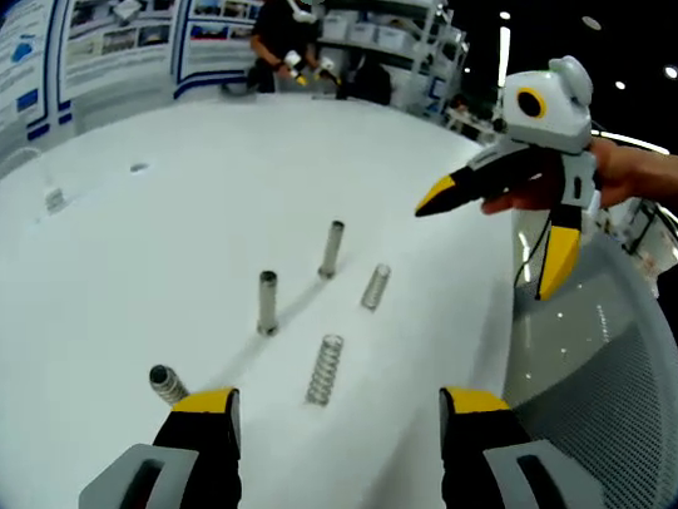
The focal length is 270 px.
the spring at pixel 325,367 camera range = 179 mm
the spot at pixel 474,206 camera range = 502 mm
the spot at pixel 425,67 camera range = 2340 mm
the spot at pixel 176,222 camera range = 265 mm
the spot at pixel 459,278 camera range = 295 mm
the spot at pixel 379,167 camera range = 524 mm
